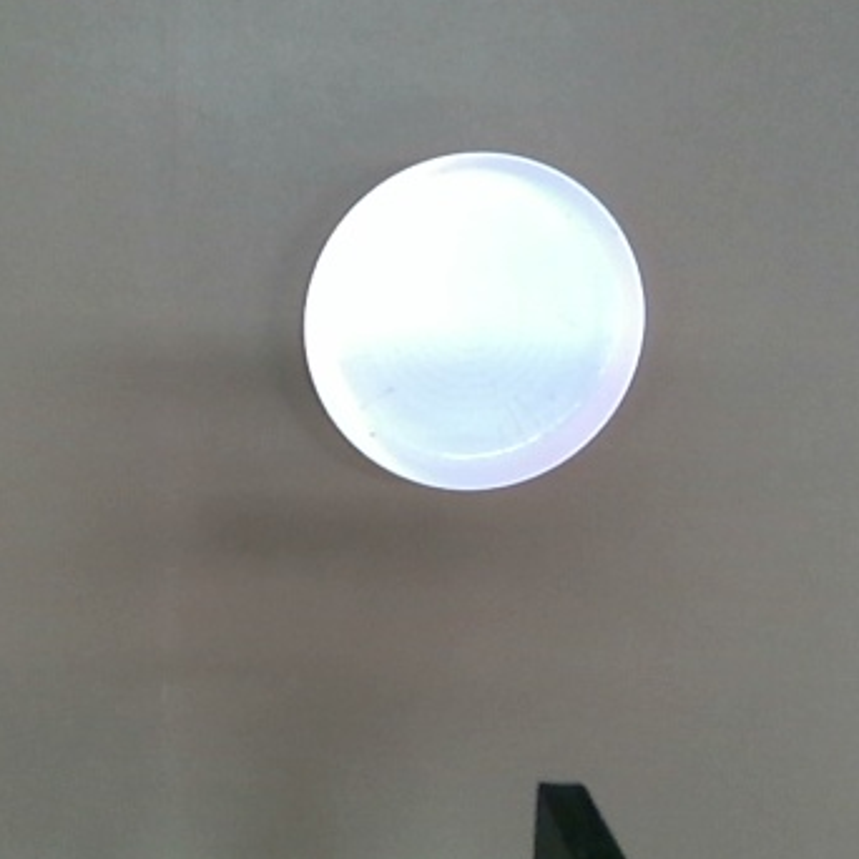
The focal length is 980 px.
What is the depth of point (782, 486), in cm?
57.3
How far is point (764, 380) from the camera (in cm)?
55.6
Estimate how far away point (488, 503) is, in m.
0.577
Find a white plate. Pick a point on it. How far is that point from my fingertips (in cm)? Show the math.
Where the fingertips would meet: pixel (258, 805), depth ~ 16.4 cm
White plate: pixel (475, 302), depth ~ 53.9 cm
Ahead = object depth - fingertip depth = 53.9 - 16.4 = 37.5 cm
Right of the fingertips ~ 9.6 cm
Down from the fingertips ~ -14.2 cm
Total distance = sqrt(ahead**2 + right**2 + down**2) = sqrt(37.5**2 + 9.6**2 + (-14.2)**2) = 41.2 cm
